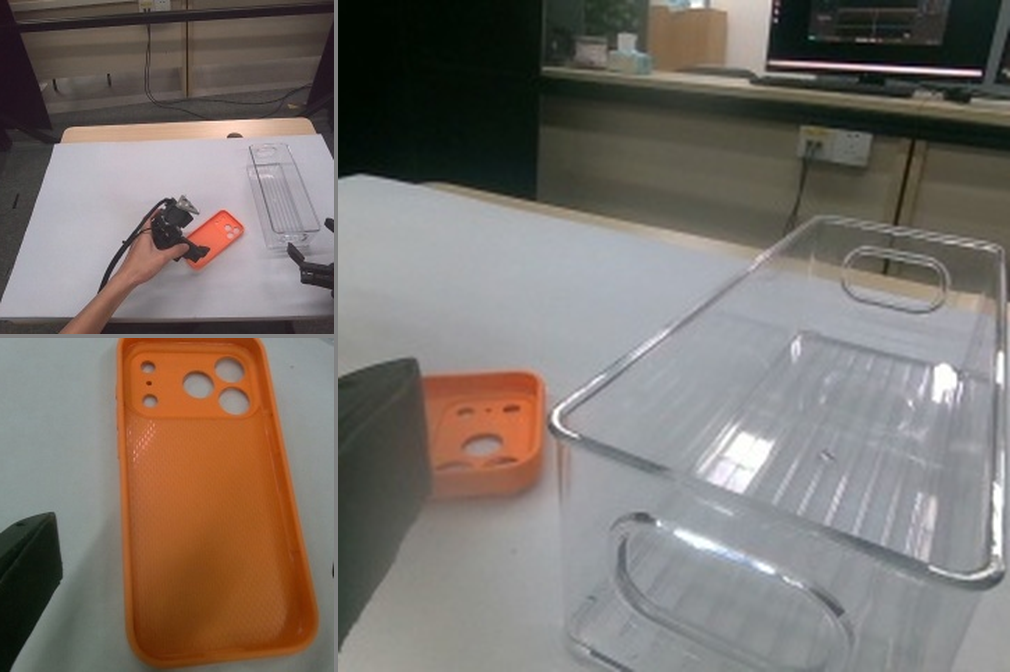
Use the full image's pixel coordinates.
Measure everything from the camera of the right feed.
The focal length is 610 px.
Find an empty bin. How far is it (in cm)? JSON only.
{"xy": [806, 421], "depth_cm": 28.4}
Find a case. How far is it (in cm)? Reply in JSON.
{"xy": [485, 421], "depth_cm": 26.7}
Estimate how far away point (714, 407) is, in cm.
25.9
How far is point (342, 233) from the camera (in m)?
0.490
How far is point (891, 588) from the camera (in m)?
0.114
